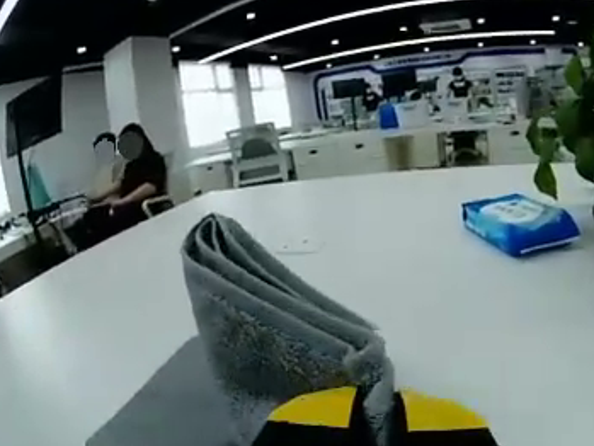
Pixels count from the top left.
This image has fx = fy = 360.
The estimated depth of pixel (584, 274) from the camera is 29.4 cm.
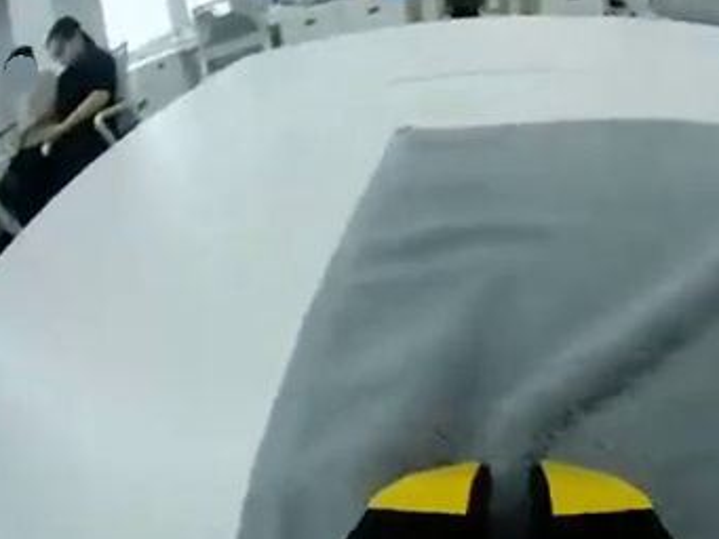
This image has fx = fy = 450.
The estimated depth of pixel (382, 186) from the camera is 28.7 cm.
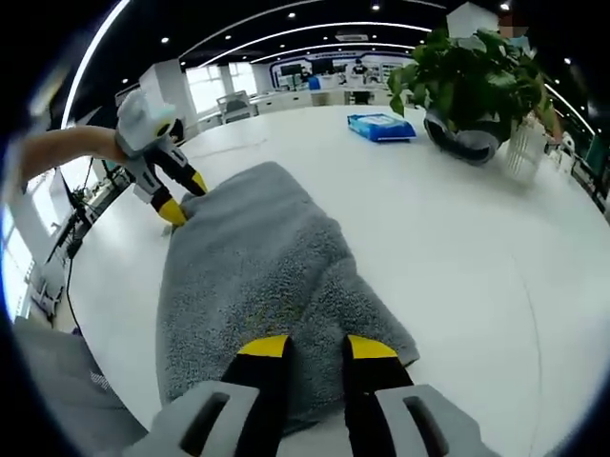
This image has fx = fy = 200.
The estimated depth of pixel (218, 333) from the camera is 10.7 cm.
